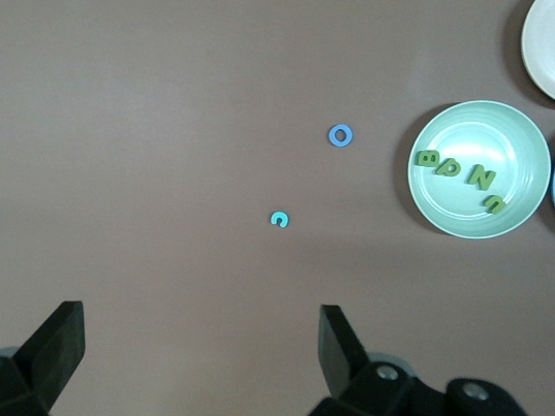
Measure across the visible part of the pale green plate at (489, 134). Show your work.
Actual size: about 19.8 cm
Edges: (479, 101), (479, 237)
Apparent size = 237 - 101 = 136 px
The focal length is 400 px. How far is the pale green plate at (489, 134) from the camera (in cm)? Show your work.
Depth = focal length * actual size / apparent size = 400 * 19.8 / 136 = 58.2 cm
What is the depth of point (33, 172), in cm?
62.4
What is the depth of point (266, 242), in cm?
61.4
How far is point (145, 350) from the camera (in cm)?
63.5
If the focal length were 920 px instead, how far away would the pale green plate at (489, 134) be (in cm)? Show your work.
Depth = focal length * actual size / apparent size = 920 * 19.8 / 136 = 133.9 cm
